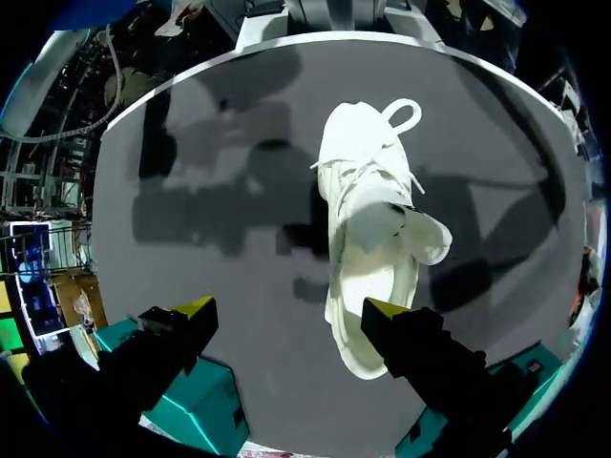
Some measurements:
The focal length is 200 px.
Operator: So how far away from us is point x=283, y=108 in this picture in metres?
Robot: 0.266
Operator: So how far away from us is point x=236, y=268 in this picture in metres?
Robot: 0.291
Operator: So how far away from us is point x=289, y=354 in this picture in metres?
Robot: 0.277
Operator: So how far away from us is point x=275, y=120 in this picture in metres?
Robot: 0.269
